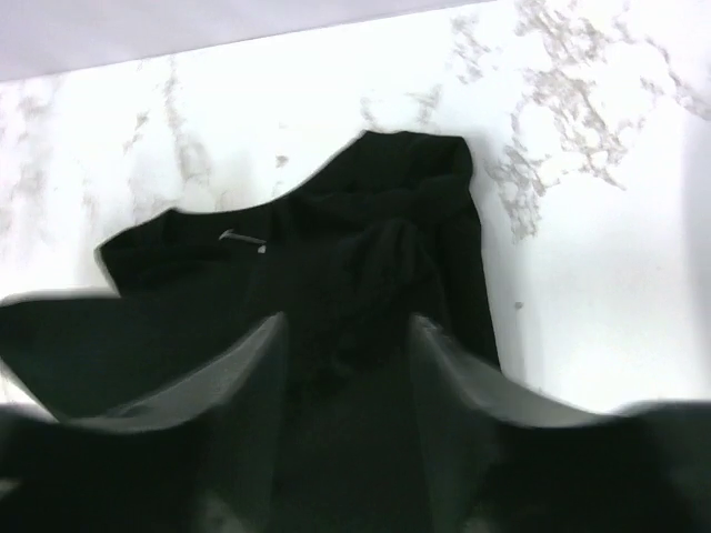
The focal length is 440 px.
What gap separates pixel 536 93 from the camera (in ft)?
0.764

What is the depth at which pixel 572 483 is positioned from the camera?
0.047 meters

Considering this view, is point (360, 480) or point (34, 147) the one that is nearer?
point (360, 480)

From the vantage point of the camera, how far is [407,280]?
218 mm

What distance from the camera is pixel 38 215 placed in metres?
0.371

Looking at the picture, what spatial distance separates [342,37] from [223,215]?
0.140 metres

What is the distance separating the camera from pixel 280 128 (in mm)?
290

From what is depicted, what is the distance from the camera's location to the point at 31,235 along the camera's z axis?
371mm

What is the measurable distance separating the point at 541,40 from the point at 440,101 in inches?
2.41

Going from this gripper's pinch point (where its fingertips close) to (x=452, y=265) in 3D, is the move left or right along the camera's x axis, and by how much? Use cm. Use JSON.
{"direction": "right", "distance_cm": 5.3}

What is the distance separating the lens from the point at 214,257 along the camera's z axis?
275 millimetres

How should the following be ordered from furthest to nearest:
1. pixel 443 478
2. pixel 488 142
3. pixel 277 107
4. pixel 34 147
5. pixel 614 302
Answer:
pixel 34 147 → pixel 277 107 → pixel 488 142 → pixel 614 302 → pixel 443 478

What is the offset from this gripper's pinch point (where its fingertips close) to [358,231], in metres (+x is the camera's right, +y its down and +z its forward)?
(0.005, -0.040, 0.086)

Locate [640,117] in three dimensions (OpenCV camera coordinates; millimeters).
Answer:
(143, -75, 214)

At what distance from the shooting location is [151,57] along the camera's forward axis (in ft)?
1.112

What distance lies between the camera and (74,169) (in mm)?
360

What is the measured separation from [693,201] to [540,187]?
0.068 metres

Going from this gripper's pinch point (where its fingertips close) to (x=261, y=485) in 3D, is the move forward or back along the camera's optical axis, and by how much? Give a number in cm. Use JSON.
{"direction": "back", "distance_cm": 4.2}

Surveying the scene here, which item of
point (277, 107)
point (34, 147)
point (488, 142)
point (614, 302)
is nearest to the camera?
point (614, 302)

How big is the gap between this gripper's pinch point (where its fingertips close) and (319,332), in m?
0.084

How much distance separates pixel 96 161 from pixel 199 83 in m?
0.113

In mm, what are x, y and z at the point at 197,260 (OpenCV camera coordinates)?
(-99, -5, 275)

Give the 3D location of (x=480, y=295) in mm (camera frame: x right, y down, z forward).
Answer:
(67, 15, 227)

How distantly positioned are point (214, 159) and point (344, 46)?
0.117 metres

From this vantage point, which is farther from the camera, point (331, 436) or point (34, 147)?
point (34, 147)

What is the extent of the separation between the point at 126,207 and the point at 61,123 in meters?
0.115

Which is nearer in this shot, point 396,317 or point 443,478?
point 443,478
